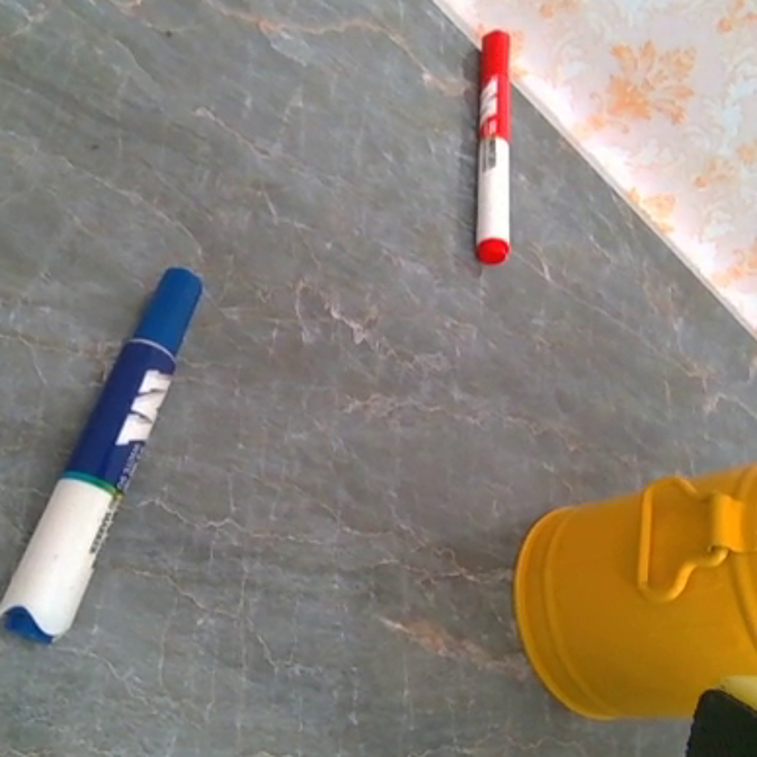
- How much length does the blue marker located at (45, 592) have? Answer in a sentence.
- The span of the blue marker located at (45, 592) along its longest direction is 12.9 centimeters.
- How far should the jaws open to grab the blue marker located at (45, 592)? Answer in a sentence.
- For the blue marker located at (45, 592), the width is 1.8 centimeters.
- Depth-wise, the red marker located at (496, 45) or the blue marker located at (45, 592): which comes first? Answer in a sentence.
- Of the red marker located at (496, 45) and the blue marker located at (45, 592), the lower depth value goes to the blue marker.
